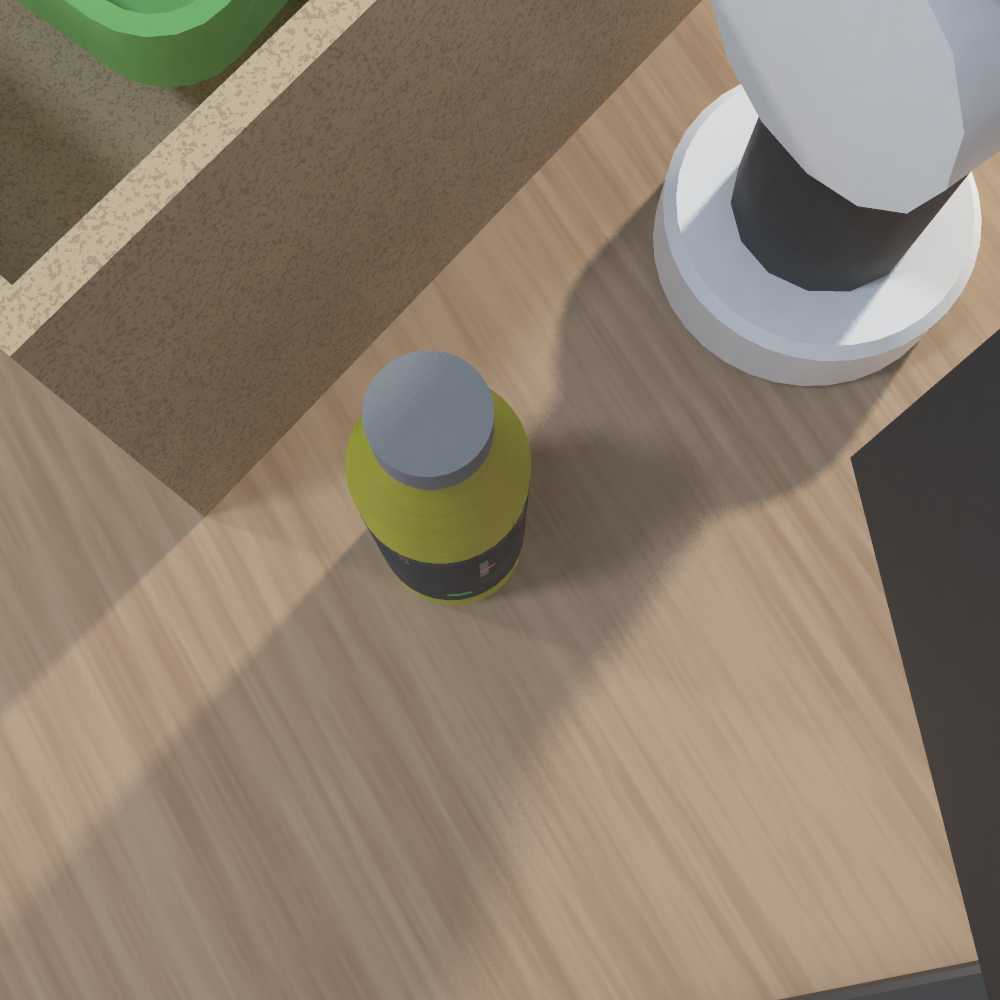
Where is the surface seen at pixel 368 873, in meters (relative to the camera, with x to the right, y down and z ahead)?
(-0.043, 0.124, 0.391)

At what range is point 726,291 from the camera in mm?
398

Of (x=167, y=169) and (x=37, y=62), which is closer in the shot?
(x=167, y=169)

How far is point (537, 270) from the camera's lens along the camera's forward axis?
1.433 feet

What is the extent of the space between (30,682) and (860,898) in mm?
288

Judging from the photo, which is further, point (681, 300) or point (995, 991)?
point (681, 300)

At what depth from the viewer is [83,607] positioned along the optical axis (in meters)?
0.410

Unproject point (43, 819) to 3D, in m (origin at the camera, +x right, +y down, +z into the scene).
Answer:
(-0.152, 0.107, 0.394)

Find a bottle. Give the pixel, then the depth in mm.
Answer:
[441,477], 267 mm

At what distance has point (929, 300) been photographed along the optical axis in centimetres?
39.7

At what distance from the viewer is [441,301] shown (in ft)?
1.424

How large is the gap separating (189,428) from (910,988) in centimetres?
28.4

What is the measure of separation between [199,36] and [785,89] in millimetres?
184

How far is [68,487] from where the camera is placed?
0.419 meters

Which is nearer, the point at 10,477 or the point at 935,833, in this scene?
the point at 935,833

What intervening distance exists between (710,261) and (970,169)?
5.49 inches

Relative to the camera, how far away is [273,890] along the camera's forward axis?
0.390 metres

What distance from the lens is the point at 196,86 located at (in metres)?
0.450
